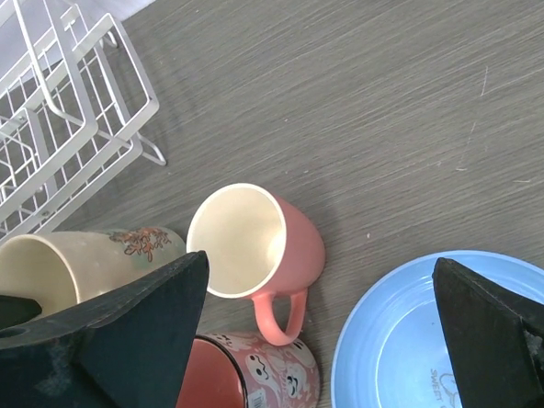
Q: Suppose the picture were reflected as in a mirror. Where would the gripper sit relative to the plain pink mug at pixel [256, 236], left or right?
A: left
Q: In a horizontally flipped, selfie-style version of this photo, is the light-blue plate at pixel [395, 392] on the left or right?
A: left
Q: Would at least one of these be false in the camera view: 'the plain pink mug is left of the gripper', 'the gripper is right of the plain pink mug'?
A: no
